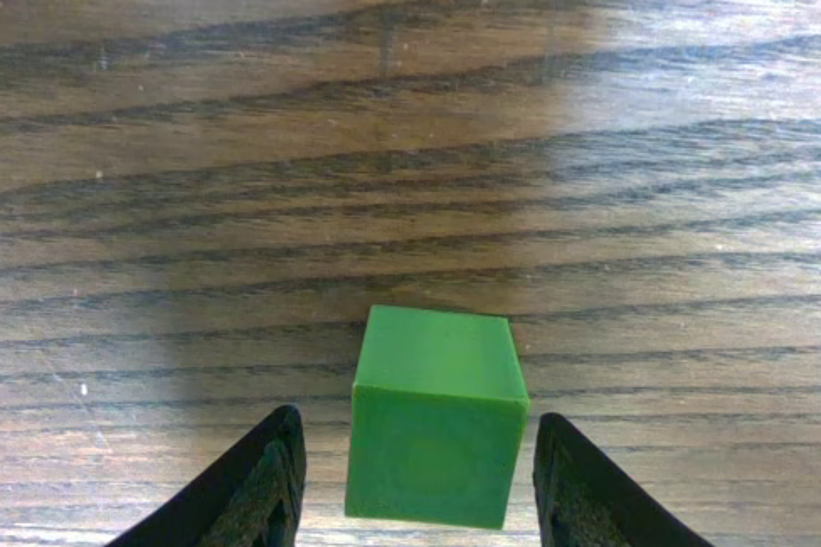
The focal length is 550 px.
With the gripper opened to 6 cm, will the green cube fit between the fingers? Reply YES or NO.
YES.
